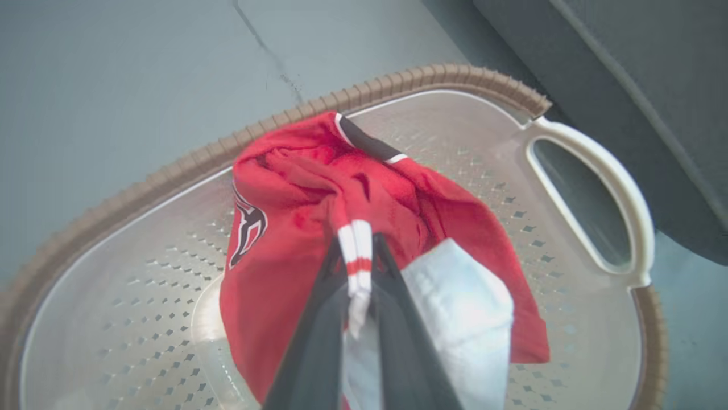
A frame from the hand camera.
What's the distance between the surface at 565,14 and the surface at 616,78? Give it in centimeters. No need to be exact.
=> 7 cm
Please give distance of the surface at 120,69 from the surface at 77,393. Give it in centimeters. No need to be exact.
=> Just about 32 cm.
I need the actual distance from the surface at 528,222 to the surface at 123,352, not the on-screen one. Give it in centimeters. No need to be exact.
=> Close to 29 cm.
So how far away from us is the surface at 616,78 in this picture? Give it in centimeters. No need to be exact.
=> 23 cm.
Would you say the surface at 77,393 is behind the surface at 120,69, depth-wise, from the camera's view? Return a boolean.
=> false
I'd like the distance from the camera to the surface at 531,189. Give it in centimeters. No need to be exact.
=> About 18 cm.
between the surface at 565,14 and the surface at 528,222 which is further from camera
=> The surface at 565,14 is further.
